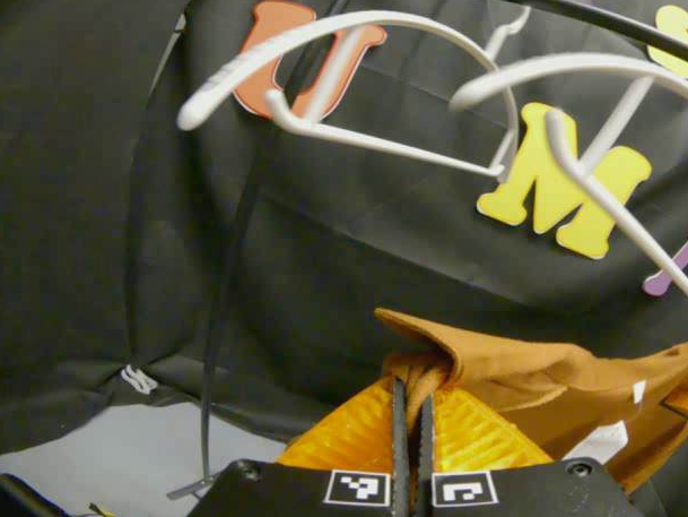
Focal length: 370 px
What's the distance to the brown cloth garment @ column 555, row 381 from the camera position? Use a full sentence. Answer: The estimated depth of the brown cloth garment @ column 555, row 381 from the camera is 15.7 centimeters.
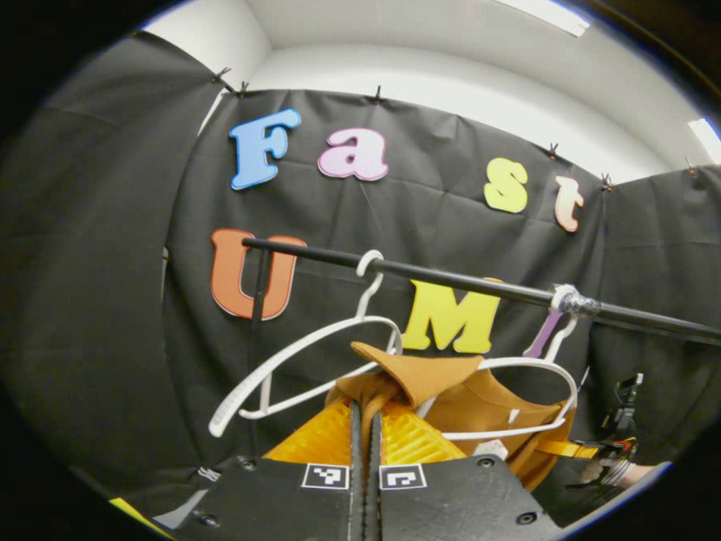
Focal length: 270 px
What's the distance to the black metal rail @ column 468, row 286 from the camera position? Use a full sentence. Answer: The estimated depth of the black metal rail @ column 468, row 286 from the camera is 23.4 centimeters.
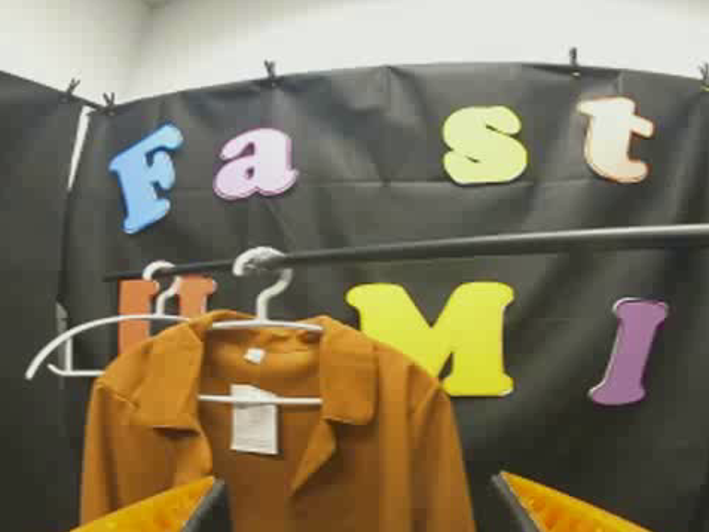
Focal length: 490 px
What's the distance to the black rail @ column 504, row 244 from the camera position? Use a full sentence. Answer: The estimated depth of the black rail @ column 504, row 244 from the camera is 34.0 centimeters.
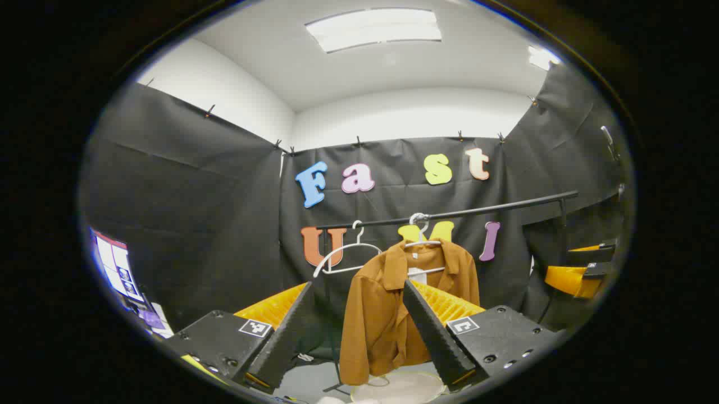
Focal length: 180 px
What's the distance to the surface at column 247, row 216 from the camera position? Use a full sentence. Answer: The estimated depth of the surface at column 247, row 216 from the camera is 90.7 centimeters.
